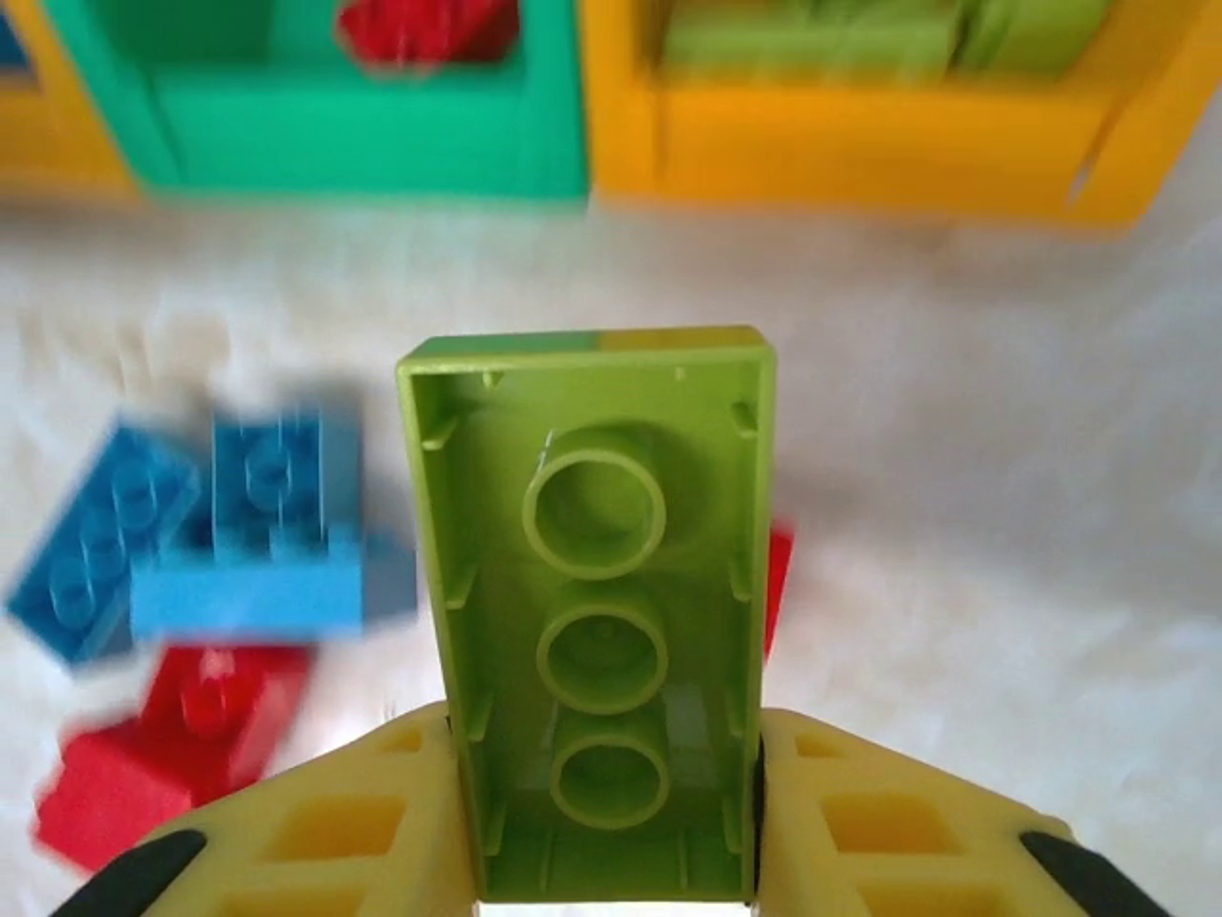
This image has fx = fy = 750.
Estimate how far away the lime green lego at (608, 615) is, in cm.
7.6
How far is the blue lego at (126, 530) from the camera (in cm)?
20.4
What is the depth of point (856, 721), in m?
0.19
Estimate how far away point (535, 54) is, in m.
0.15
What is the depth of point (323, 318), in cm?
22.0
